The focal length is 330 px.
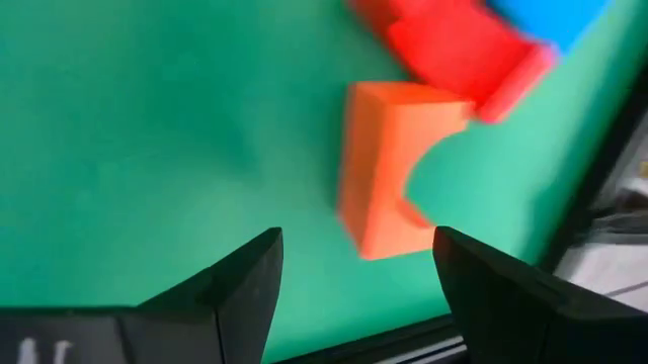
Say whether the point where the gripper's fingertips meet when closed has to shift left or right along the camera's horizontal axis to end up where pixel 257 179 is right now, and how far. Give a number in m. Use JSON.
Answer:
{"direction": "left", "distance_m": 0.036}

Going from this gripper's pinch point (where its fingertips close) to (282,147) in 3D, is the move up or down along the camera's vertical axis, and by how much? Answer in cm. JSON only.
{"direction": "up", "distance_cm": 3.2}

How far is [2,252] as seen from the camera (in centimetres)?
10.6

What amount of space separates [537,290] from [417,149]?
0.171 ft

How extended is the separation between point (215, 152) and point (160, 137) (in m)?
0.018

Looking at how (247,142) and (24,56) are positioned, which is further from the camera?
(247,142)

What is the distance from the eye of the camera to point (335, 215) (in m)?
0.148

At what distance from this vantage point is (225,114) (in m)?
0.109

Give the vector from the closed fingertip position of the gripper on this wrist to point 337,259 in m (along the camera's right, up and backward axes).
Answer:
(-0.004, -0.020, -0.054)

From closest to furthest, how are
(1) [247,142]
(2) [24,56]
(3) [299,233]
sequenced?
(2) [24,56] < (1) [247,142] < (3) [299,233]

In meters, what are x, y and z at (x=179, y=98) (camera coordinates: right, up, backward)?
(-0.045, 0.026, -0.101)

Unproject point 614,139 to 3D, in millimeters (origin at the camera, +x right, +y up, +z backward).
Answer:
(160, 24, -179)

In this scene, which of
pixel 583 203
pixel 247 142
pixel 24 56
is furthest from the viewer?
pixel 583 203

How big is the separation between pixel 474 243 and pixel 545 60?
0.064 m

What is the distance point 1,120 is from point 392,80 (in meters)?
0.121

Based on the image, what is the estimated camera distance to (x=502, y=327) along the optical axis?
0.070 meters

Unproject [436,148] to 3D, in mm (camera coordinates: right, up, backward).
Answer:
(51, 16, -148)

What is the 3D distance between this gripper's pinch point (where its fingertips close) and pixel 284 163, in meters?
0.040

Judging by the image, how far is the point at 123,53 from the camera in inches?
3.56

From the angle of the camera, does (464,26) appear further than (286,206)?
No

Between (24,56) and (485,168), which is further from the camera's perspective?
(485,168)

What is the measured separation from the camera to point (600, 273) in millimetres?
236

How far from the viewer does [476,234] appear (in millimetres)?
192

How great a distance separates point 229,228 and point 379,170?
2.57 inches

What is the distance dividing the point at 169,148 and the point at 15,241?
0.192 feet

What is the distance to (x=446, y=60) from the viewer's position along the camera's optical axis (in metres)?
0.106

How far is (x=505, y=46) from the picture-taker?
0.334 ft
